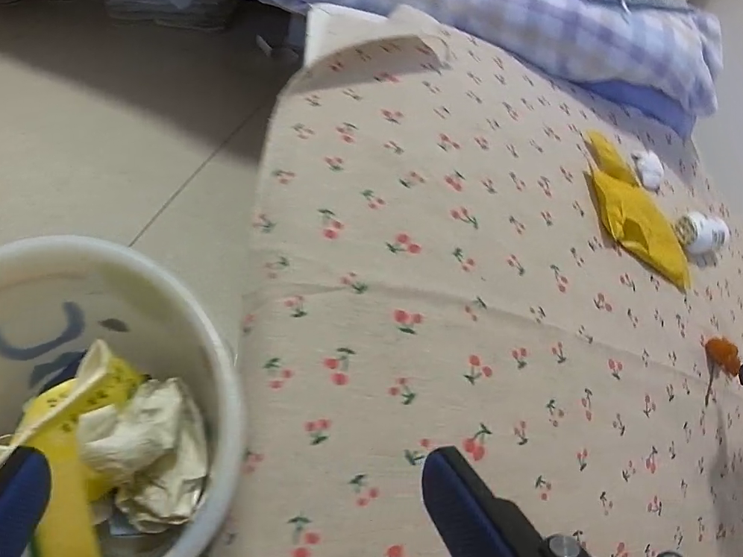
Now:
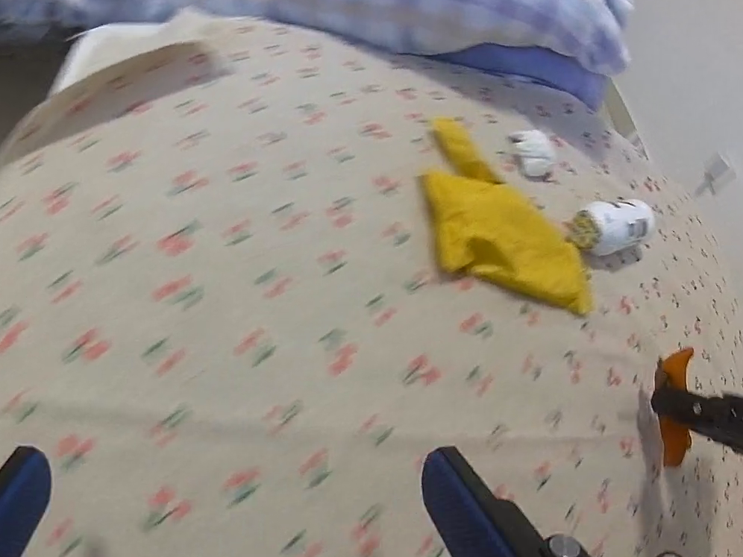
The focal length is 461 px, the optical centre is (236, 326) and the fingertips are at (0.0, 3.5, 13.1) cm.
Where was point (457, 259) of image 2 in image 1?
[617, 232]
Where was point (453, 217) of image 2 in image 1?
[613, 203]
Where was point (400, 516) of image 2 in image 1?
[599, 398]
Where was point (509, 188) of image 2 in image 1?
[643, 190]
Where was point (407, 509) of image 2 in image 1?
[603, 394]
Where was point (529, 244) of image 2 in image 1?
[655, 232]
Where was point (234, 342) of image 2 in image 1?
[502, 259]
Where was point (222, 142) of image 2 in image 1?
[460, 119]
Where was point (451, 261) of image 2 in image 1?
[614, 233]
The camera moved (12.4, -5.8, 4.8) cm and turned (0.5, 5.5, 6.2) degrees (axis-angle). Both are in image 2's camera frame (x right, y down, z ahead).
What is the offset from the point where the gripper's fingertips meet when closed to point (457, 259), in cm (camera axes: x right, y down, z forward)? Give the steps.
Same point in image 1: (617, 232)
Lens distortion: too large to triangulate
Depth by eye ≈ 21.4 cm
Right of the camera ≈ 11.3 cm
Down from the camera ≈ -3.4 cm
From the fingertips = (right, down, depth) - fingertips = (11.3, -3.4, 21.4) - (0.0, 3.5, 13.1) = (11.3, -6.9, 8.3) cm
Is that point where the fingertips would close? no
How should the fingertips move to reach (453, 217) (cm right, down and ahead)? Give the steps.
Same point in image 1: (613, 203)
Lens distortion: too large to triangulate
Depth by eye ≈ 22.1 cm
Right of the camera ≈ 11.6 cm
Down from the camera ≈ -5.8 cm
From the fingertips = (right, down, depth) - fingertips = (11.6, -5.8, 22.1) - (0.0, 3.5, 13.1) = (11.6, -9.3, 9.0) cm
Is that point where the fingertips would close? no
